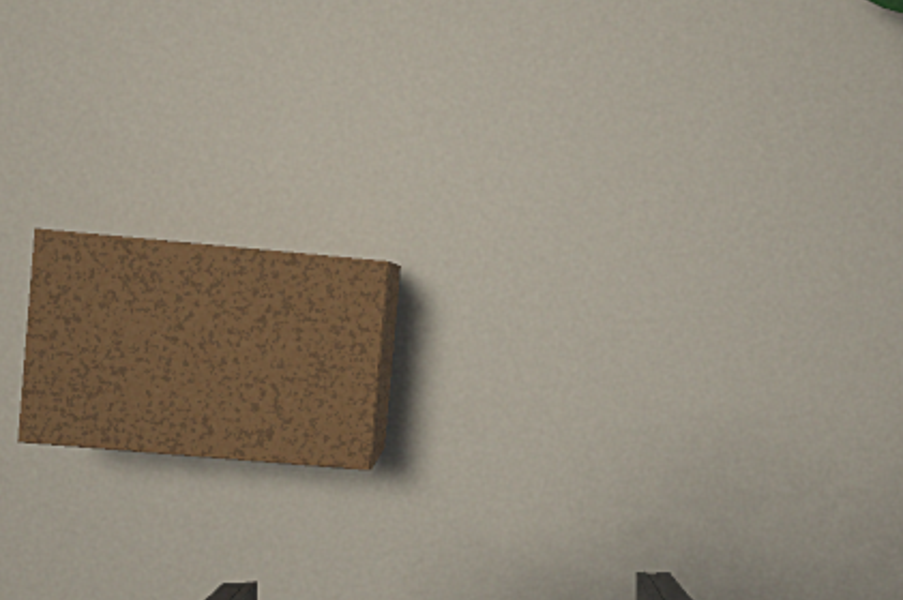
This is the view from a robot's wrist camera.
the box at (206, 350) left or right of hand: left
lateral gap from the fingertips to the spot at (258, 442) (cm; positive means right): -7
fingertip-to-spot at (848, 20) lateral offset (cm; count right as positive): 16
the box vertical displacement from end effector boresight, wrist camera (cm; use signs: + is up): 5
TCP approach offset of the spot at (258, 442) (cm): 9
